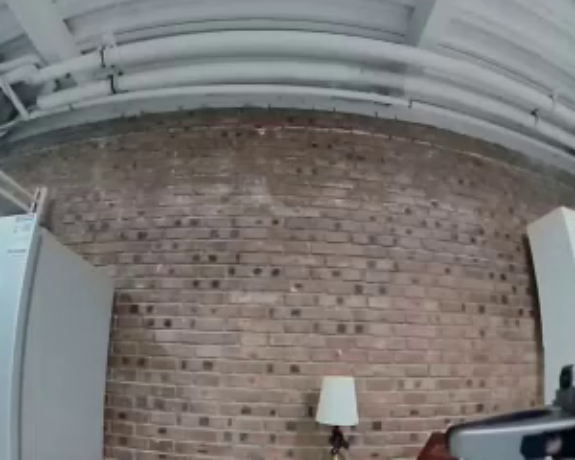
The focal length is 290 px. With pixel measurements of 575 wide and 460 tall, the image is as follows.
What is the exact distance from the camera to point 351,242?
1.371 meters

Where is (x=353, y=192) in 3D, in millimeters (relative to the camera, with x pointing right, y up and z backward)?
(326, 190, -1495)

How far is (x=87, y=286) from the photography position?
0.883m

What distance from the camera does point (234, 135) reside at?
1.597 meters

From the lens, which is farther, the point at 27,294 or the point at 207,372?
the point at 207,372

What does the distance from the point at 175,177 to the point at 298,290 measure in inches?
33.16

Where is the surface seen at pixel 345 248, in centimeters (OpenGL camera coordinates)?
(26.9, -7.8, -135.5)

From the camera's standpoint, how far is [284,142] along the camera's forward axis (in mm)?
1596

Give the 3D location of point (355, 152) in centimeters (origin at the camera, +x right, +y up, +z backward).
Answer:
(36.1, 42.0, -161.5)

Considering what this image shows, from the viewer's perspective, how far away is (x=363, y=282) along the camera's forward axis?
129.0 centimetres

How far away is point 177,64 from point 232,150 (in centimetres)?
54.7

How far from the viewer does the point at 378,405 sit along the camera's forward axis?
1.054m

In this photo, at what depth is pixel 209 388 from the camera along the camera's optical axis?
1.013m

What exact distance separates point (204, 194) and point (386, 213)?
0.889 m

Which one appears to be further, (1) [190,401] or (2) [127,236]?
(2) [127,236]

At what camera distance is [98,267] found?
1.201 m

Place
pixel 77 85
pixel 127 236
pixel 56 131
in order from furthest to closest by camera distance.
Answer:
1. pixel 56 131
2. pixel 77 85
3. pixel 127 236

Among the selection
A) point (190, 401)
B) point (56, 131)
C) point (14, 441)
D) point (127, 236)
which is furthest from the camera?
point (56, 131)

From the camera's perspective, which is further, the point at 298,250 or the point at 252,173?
the point at 252,173

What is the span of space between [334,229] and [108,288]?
3.430ft

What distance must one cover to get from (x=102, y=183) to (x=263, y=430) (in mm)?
1488

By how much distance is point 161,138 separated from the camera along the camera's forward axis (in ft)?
5.124

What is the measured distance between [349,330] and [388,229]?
0.537 metres
